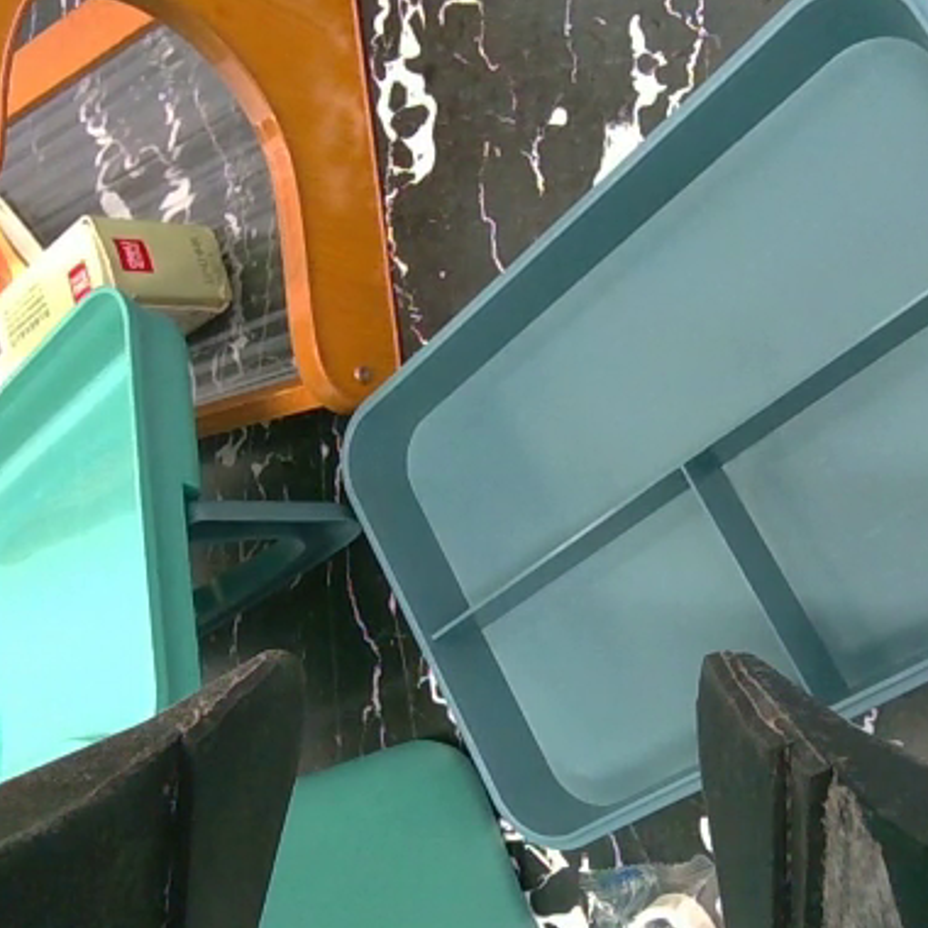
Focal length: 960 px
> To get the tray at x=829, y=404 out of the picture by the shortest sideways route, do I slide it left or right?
right
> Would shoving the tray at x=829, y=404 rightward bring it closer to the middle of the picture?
no
